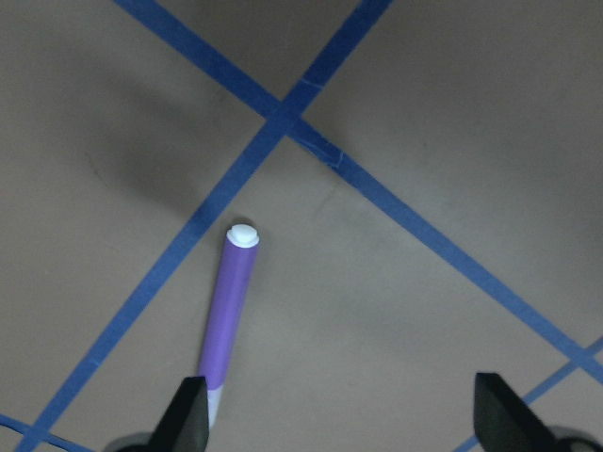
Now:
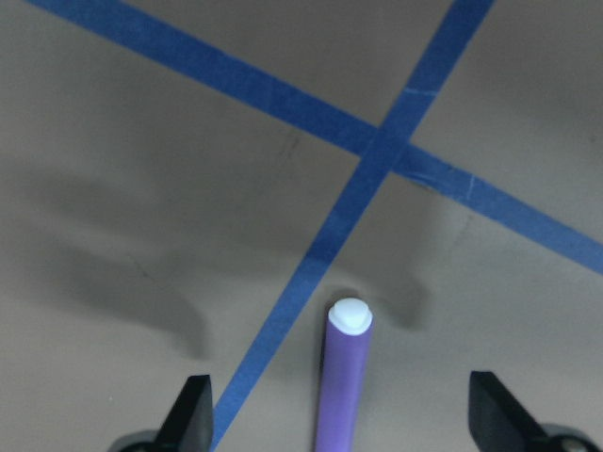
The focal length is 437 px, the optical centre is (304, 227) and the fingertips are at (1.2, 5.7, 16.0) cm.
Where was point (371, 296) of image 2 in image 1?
[260, 226]
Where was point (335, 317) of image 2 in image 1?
[232, 235]
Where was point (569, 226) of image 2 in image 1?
[407, 204]
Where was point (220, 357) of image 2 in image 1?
[142, 254]
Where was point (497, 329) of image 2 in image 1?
[348, 273]
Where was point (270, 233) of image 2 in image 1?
[194, 161]
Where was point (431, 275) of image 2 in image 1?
[306, 220]
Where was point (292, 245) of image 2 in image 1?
[208, 174]
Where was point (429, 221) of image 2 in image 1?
[309, 178]
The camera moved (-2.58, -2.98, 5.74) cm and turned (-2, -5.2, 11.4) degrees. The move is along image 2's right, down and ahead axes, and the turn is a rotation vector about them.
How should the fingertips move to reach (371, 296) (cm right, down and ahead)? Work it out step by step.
In image 1: (260, 226)
Lens distortion: small
Without the rotation = (260, 226) rotated by (2, 5.2, -11.4) degrees = (299, 216)
Parallax in y = 216 - 296 = -80 px
Pixels from centre = 216 - 227 = -11 px
Depth = (focal length × move down - pixels from centre × move ahead) / parallax = (437 × (-2.98) - (-11) × 5.74) / (-80) = (-1302.26 - (-63.14)) / (-80) = -1239.12 / (-80) = 15.5 cm
Right of the camera = (x - centre x) × depth / focal length = (371 - 304) × 15.5 / 437 = 2.4 cm
Down from the camera = (y - centre y) × depth / focal length = (296 - 227) × 15.5 / 437 = 2.4 cm
Offset = (right, down, depth) - fingertips = (2.4, 2.4, 15.5) - (1.2, 5.7, 16.0) = (1.2, -3.3, -0.5) cm
Between the fingers? no
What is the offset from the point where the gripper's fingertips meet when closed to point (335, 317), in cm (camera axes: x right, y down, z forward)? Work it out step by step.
In image 1: (232, 235)
Lens distortion: small
Without the rotation = (232, 235) rotated by (2, 5.2, -11.4) degrees = (273, 230)
Parallax in y = 230 - 317 = -87 px
Pixels from centre = 230 - 227 = 3 px
Depth = (focal length × move down - pixels from centre × move ahead) / parallax = (437 × (-2.98) - 3 × 5.74) / (-87) = (-1302.26 - 17.22) / (-87) = -1319.48 / (-87) = 15.2 cm
Right of the camera = (x - centre x) × depth / focal length = (335 - 304) × 15.2 / 437 = 1.1 cm
Down from the camera = (y - centre y) × depth / focal length = (317 - 227) × 15.2 / 437 = 3.1 cm
Offset = (right, down, depth) - fingertips = (1.1, 3.1, 15.2) - (1.2, 5.7, 16.0) = (-0.1, -2.6, -0.8) cm
Between the fingers? no
